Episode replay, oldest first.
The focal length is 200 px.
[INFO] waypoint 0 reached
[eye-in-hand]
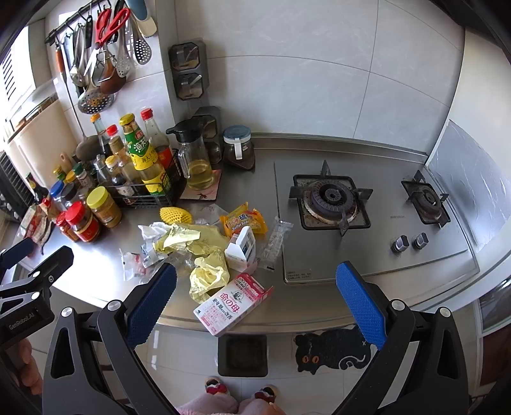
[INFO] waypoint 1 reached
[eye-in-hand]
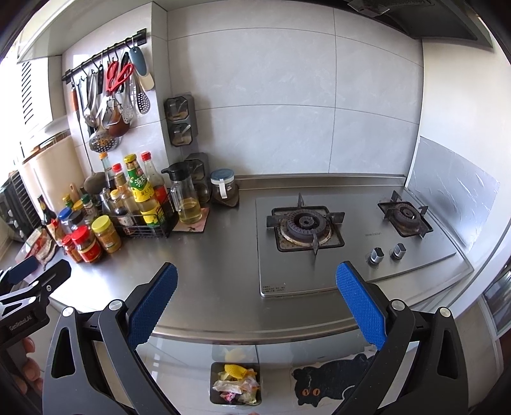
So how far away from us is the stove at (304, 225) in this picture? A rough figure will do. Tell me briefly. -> Roughly 557 mm.
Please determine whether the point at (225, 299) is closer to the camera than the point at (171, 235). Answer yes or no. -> Yes
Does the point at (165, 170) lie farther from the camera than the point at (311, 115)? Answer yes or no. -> No
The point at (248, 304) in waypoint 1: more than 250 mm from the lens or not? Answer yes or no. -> Yes
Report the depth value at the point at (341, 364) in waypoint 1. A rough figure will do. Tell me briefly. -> Approximately 790 mm.
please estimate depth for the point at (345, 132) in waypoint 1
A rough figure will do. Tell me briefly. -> About 682 mm.
